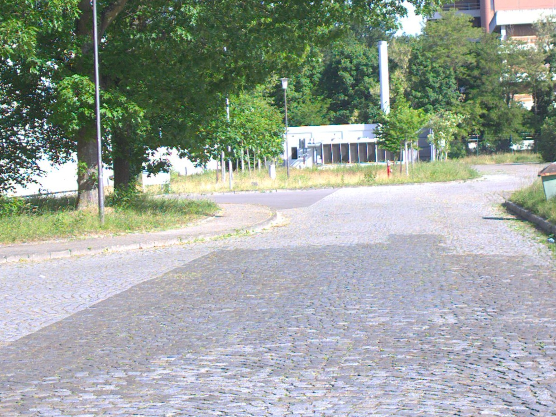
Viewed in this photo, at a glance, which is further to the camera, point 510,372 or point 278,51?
point 278,51

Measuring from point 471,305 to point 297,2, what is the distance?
22848mm

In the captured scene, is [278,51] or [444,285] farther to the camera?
[278,51]

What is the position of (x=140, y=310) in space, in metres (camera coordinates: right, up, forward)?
(-1.37, -1.01, 15.47)

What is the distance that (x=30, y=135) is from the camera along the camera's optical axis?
38.3 m

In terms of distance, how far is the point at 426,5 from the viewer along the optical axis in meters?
35.2

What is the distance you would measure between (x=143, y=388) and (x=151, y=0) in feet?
104

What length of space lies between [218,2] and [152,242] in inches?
452

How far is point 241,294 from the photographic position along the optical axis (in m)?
16.8

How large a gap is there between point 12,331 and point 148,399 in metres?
4.58

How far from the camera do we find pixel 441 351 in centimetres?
1169

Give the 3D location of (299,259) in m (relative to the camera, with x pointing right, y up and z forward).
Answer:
(0.31, -0.73, 22.35)

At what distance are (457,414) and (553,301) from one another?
697 centimetres

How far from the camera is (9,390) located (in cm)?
1024

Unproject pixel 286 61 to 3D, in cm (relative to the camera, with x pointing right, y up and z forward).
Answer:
(22, 370, 3925)

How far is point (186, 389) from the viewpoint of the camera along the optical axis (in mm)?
10141

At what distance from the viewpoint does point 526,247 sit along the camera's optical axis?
24.3 metres

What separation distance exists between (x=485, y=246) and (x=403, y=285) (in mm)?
7348

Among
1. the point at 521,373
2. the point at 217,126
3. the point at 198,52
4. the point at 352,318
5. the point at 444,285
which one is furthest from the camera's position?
the point at 217,126

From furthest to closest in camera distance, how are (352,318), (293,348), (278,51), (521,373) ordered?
(278,51), (352,318), (293,348), (521,373)

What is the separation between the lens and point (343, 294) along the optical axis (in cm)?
1638

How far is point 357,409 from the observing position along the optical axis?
9056mm

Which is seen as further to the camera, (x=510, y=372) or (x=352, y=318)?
(x=352, y=318)
